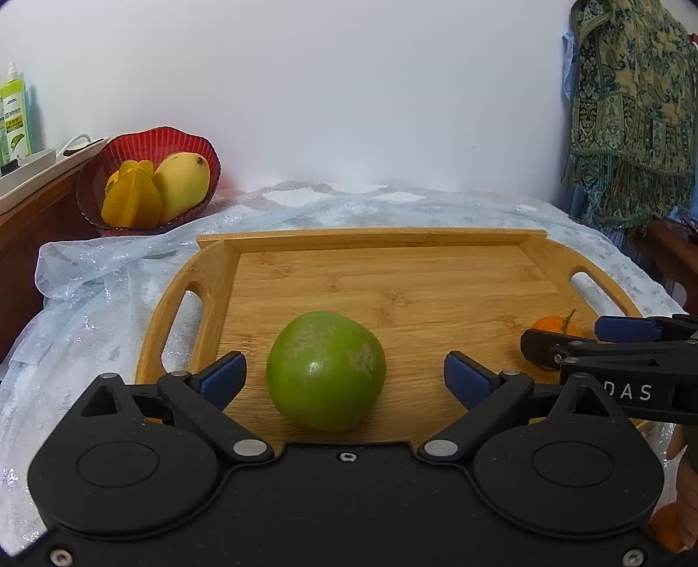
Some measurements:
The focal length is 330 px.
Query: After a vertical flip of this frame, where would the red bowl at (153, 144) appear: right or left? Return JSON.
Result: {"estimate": "left"}
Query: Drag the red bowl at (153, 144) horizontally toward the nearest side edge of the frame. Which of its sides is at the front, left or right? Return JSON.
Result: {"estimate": "left"}
